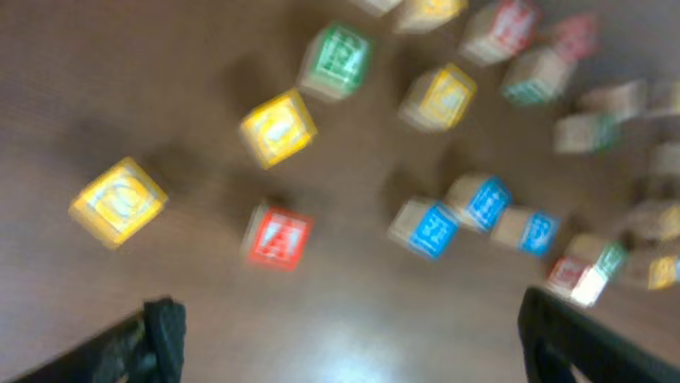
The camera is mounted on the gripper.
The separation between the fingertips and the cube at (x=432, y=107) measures seven inches.
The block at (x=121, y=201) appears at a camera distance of seven inches.
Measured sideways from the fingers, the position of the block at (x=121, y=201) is five inches left.
